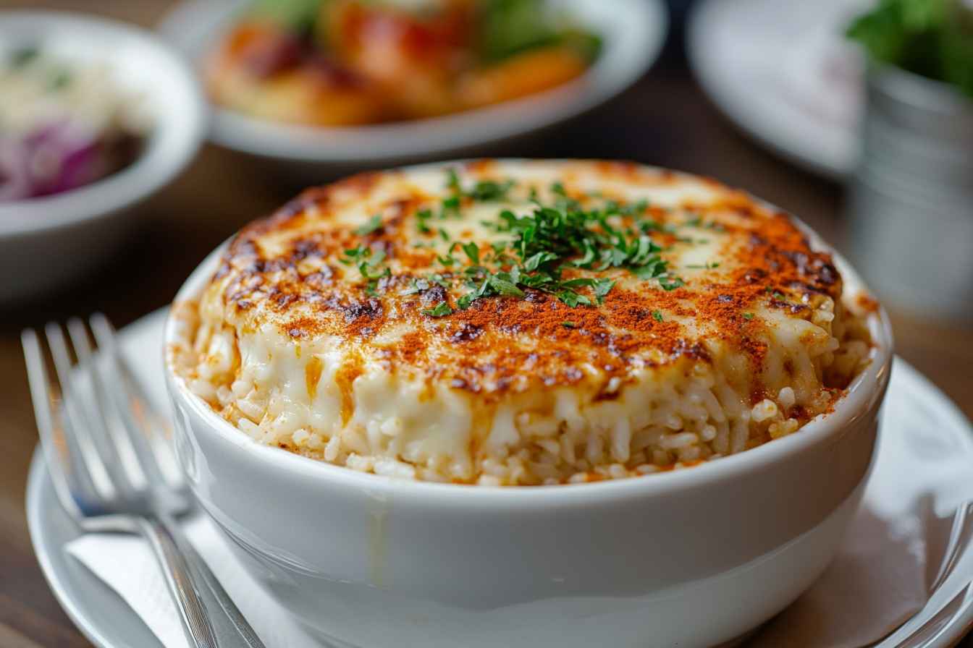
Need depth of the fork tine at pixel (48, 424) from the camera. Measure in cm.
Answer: 35.6 centimetres
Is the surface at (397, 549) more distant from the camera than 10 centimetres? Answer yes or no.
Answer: yes
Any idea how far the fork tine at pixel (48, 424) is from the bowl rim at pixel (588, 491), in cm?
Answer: 14.3 centimetres
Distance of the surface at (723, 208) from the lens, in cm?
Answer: 34.0 centimetres
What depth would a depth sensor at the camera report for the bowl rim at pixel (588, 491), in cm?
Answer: 26.8 centimetres
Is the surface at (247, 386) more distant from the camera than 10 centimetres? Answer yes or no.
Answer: yes
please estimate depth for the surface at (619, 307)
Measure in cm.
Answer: 29.6 centimetres
